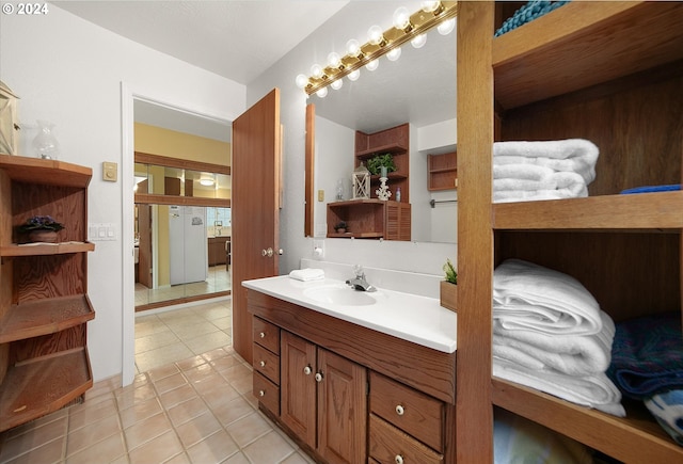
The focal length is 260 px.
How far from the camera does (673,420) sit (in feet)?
1.55

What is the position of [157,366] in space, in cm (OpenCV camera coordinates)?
(-152, 111, 214)

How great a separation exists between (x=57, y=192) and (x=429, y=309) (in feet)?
7.58

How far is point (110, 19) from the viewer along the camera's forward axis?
1725 millimetres

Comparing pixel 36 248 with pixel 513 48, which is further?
pixel 36 248

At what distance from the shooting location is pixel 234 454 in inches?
50.9

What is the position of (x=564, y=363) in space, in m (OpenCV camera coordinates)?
(0.50, 0.30, 0.59)

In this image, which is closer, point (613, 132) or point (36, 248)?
point (613, 132)

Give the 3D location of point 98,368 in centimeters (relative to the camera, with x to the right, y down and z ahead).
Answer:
(-168, 95, 180)

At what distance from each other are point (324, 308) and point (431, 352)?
17.0 inches

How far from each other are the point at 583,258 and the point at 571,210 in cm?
39

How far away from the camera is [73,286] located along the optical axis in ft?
5.56

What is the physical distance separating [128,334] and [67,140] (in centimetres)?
138

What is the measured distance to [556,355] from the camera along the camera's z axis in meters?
0.60

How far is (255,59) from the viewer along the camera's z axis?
2109mm

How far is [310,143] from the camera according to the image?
5.94ft

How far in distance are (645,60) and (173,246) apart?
4.79 m

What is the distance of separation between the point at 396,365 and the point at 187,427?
1400 mm

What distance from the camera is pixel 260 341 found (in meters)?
1.46

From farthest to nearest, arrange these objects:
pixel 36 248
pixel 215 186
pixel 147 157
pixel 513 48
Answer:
pixel 215 186 → pixel 147 157 → pixel 36 248 → pixel 513 48

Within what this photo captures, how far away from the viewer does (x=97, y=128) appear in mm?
1793

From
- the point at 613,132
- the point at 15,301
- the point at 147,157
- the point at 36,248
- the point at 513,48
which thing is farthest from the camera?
the point at 147,157

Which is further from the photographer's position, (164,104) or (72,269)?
(164,104)
